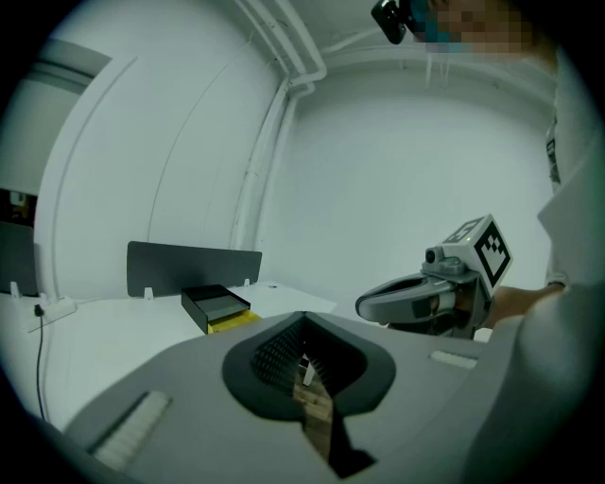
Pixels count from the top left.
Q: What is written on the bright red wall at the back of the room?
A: The back wall is white, not red, and no writing can be seen on it.
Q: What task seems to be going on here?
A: Handling objects with hand-held grippers
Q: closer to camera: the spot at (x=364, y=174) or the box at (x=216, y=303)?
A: box at (x=216, y=303)
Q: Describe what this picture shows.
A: A fisheye view from a gripper shows a white room with a white table, a black and yellow box, a dark grey divider panel, and a person holding another gripper with a black-and-white marker cube.
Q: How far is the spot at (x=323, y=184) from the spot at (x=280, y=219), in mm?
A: 486
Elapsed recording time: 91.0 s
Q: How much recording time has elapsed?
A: The elapsed recording time is 91.0 s.
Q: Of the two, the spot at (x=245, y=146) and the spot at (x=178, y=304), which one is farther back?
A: spot at (x=245, y=146)
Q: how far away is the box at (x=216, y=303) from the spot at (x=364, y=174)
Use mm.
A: 1263
